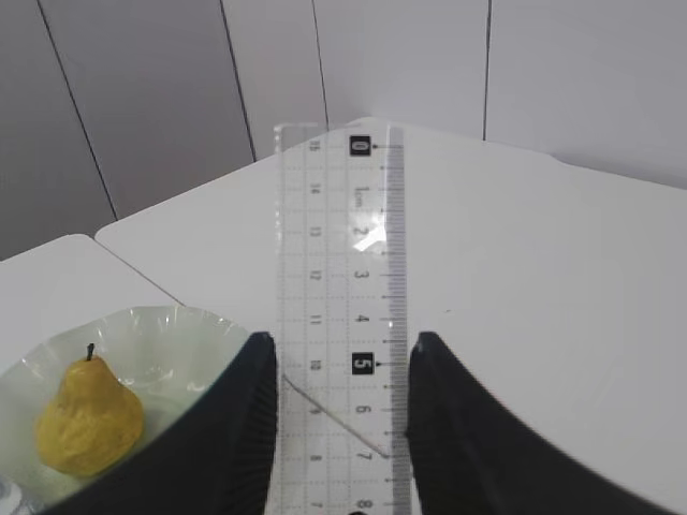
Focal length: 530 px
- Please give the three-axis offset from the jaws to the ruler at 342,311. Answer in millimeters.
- 1 mm right, 7 mm up, 5 mm forward.
